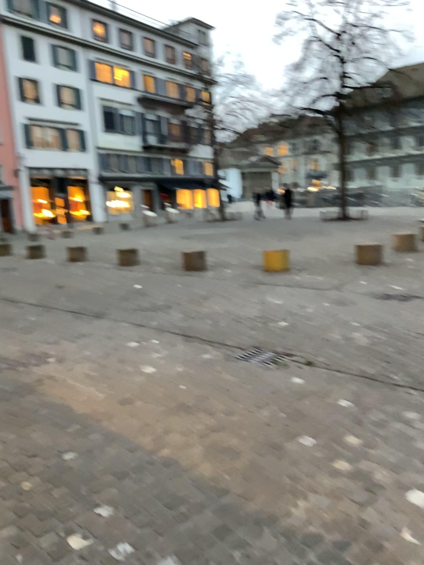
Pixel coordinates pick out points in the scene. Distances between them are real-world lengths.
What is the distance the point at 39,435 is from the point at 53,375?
1.17 metres

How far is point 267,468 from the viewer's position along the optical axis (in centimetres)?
252

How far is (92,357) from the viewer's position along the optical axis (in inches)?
182

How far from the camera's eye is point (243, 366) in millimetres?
4203

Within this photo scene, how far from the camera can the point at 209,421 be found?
3.13 metres

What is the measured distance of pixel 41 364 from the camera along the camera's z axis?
4465mm

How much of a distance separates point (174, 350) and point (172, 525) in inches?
106

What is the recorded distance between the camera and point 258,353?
4.54 meters

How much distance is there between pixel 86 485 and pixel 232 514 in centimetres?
79

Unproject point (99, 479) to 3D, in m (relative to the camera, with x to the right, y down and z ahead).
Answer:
(-0.59, 1.06, 2.48)

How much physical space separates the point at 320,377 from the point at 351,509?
172cm

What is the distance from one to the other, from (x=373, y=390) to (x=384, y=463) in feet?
3.42

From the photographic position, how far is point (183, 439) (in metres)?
2.89

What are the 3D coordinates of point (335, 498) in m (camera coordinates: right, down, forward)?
(0.59, 1.05, 2.22)

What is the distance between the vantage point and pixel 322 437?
2.83 metres

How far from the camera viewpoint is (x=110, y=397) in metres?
3.60

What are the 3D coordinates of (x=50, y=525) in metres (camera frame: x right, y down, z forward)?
(-0.72, 1.12, 2.13)
